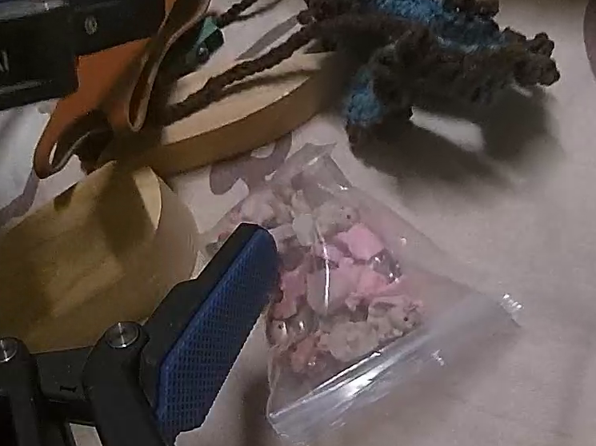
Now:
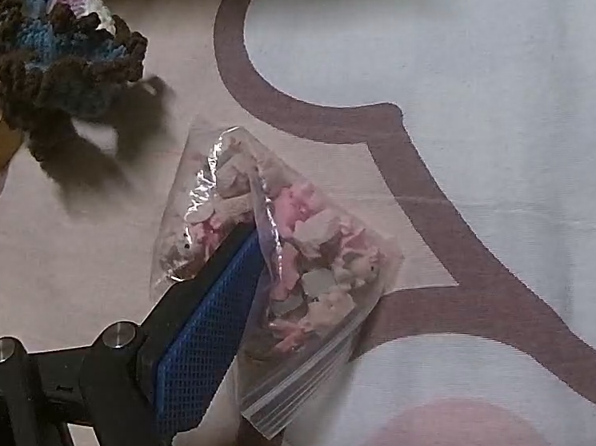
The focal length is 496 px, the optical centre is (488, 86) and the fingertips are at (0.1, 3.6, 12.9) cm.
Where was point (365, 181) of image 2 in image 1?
out of view
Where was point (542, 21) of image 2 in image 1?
out of view
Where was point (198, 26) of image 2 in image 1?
[564, 38]
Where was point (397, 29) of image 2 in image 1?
out of view
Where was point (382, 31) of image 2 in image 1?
out of view
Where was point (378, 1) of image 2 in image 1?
out of view
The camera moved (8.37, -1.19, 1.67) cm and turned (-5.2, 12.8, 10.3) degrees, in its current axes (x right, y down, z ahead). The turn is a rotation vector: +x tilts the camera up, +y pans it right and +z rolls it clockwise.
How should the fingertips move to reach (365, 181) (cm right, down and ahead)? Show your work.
Match in image 1: out of view, so can't triangulate
Depth ≈ 12.1 cm
Right of the camera = (x - centre x) * depth / focal length = (365 - 488) * 12.1 / 496 = -3.0 cm
Down from the camera = (y - centre y) * depth / focal length = (181 - 86) * 12.1 / 496 = 2.3 cm
Offset = (right, down, depth) - fingertips = (-3.0, 2.3, 12.1) - (0.1, 3.6, 12.9) = (-3.1, -1.3, -0.8) cm
Between the fingers? maybe
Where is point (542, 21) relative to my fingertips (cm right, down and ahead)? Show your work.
Match in image 1: out of view, so can't triangulate
Depth ≈ 15.1 cm
Right of the camera = (x - centre x) * depth / focal length = (542 - 488) * 15.1 / 496 = 1.6 cm
Down from the camera = (y - centre y) * depth / focal length = (21 - 86) * 15.1 / 496 = -2.0 cm
Offset = (right, down, depth) - fingertips = (1.6, -2.0, 15.1) - (0.1, 3.6, 12.9) = (1.5, -5.6, 2.2) cm
Between the fingers? no
